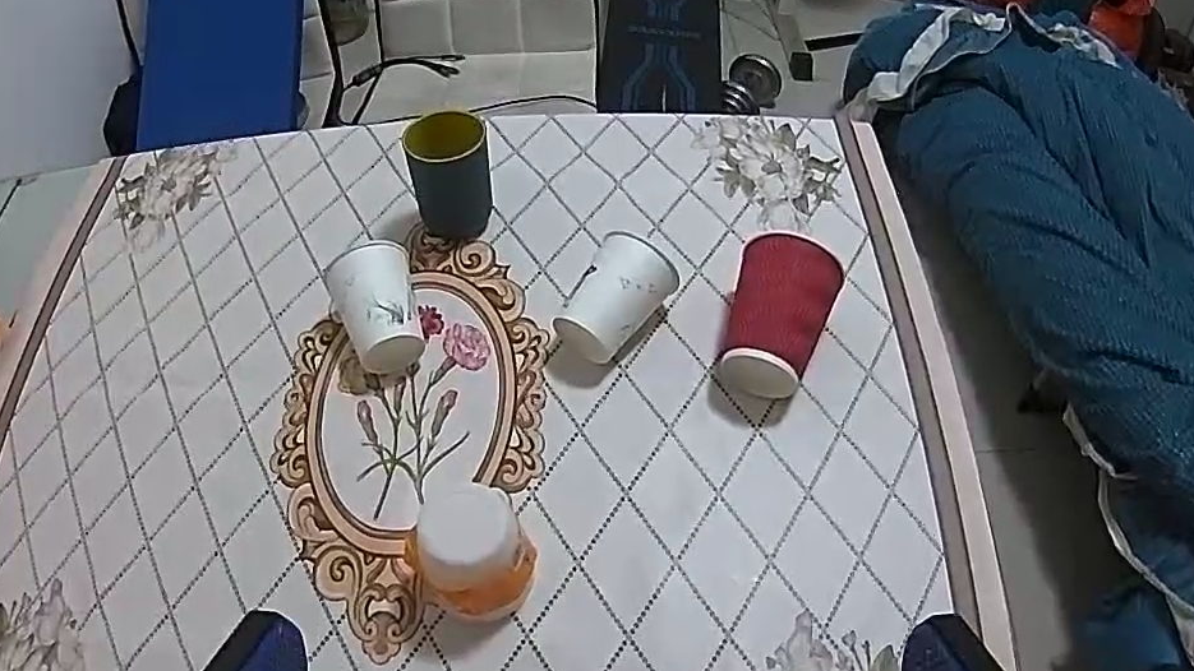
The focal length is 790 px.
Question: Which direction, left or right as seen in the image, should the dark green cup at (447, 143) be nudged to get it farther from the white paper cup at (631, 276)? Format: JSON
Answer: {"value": "left"}

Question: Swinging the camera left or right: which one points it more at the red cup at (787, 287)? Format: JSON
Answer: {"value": "right"}

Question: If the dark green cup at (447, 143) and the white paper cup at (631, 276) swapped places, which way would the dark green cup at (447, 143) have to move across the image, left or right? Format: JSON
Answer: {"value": "right"}

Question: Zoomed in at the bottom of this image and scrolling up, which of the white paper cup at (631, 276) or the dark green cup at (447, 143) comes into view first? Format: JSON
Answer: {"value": "the white paper cup"}

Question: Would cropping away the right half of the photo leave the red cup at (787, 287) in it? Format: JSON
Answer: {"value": "no"}

